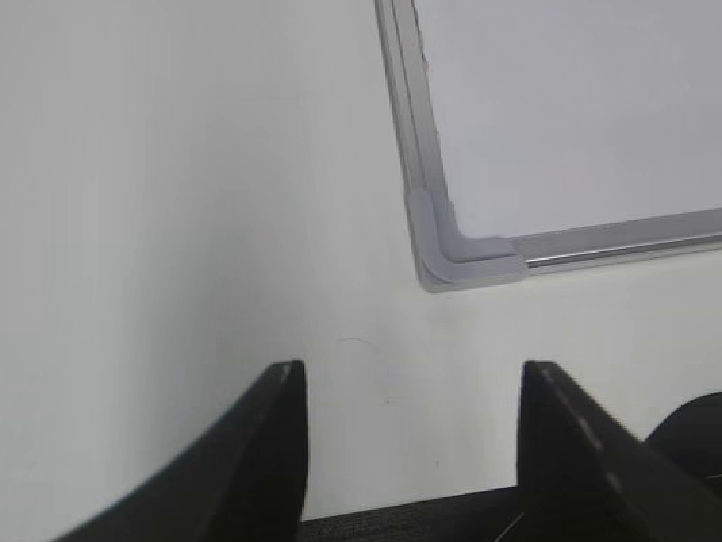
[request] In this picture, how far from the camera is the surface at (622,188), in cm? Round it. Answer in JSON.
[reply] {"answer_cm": 31}
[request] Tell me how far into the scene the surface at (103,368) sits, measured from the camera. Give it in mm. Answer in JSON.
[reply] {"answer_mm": 307}
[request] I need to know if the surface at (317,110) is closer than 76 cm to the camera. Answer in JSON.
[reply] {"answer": true}
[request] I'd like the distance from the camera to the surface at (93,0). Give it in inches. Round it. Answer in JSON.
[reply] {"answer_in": 14}
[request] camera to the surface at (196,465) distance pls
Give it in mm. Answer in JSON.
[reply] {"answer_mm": 88}
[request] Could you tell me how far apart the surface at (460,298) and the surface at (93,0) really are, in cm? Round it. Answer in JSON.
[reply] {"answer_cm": 25}
